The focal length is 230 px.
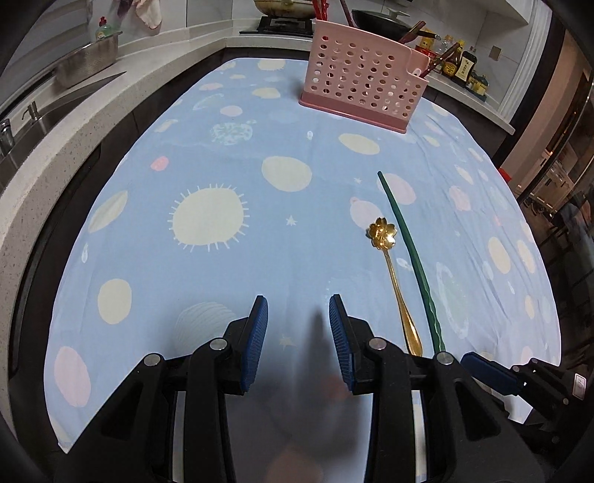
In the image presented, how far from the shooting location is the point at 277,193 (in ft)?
0.65

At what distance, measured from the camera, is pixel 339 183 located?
0.22 meters

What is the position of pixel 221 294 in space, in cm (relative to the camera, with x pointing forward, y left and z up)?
(14.3, 5.1, -3.5)

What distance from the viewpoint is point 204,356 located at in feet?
0.23

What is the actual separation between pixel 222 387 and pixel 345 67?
359 millimetres

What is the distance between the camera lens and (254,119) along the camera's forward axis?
263 millimetres

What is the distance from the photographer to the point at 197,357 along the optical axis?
0.07 metres

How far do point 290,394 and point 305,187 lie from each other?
170 mm

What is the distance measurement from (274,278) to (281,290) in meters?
0.01

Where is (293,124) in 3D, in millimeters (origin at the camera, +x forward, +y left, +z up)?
(268, 6, 151)

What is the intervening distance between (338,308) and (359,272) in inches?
2.69

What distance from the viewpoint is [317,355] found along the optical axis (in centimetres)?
13.0

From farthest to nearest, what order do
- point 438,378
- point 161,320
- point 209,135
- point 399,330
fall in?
point 209,135 > point 399,330 > point 161,320 > point 438,378

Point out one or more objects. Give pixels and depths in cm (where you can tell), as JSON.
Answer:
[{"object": "holder", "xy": [364, 88], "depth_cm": 27.0}, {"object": "wok", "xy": [382, 20]}, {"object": "spoon", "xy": [394, 282], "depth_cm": 16.8}, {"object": "steel bowl", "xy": [85, 63]}]

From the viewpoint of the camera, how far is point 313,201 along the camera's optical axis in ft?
0.65

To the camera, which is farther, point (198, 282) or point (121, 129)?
point (121, 129)

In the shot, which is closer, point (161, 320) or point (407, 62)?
point (161, 320)

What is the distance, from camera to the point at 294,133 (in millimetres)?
256
